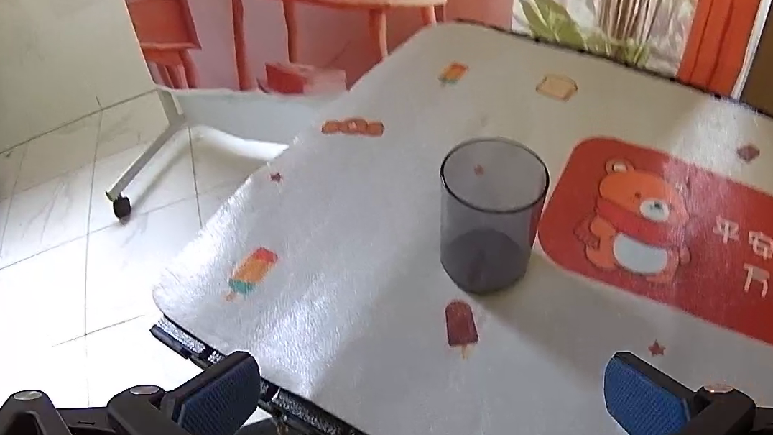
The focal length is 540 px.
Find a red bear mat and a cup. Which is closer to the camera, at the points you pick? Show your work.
Red bear mat: at (725, 246), depth: about 41.8 cm
Cup: at (494, 226), depth: about 33.3 cm
Compare the depths: 33.3 < 41.8
Closer: cup
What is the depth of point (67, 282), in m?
1.015
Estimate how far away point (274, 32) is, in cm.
96.8
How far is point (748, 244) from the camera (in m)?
0.419
